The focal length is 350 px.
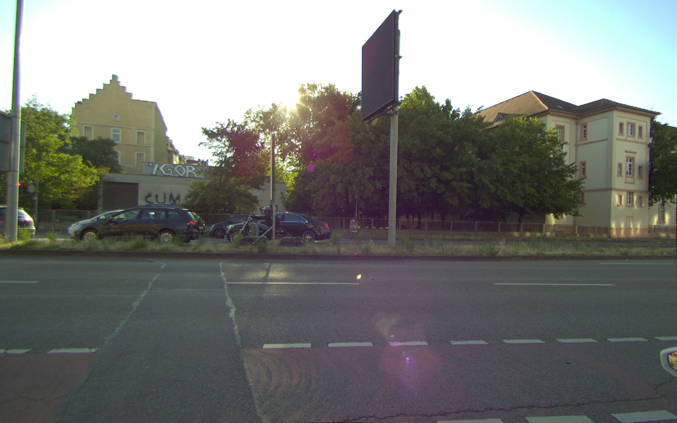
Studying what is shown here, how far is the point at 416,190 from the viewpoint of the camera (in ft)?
109

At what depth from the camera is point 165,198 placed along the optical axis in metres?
36.0

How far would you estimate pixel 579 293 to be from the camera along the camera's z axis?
6.63 metres

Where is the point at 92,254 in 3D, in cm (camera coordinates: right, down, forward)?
(-680, 106, 948)

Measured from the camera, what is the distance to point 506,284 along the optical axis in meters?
7.24

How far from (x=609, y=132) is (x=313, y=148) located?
3007 centimetres

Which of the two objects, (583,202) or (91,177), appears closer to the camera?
(91,177)

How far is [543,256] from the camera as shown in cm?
1191

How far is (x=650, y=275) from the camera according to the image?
29.8 feet

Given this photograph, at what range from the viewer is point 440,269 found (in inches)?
340

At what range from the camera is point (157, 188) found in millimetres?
35791

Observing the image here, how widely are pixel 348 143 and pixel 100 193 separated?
81.8ft

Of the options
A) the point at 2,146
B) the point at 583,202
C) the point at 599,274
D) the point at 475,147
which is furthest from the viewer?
the point at 583,202

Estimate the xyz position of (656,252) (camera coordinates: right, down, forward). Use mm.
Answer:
(12383, 1461, 13655)

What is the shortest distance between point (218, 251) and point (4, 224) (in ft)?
21.5

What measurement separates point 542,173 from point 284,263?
31.1 metres

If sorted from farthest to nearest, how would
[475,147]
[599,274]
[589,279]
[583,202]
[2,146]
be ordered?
[583,202] > [475,147] > [2,146] > [599,274] > [589,279]

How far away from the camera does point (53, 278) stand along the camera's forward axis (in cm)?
642

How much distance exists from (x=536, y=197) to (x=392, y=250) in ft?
85.1

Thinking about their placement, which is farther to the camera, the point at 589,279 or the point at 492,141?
the point at 492,141

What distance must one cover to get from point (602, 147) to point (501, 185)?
16979 millimetres

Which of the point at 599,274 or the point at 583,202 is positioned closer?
the point at 599,274

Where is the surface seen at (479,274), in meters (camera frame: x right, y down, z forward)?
(3.33, 1.40, 8.34)
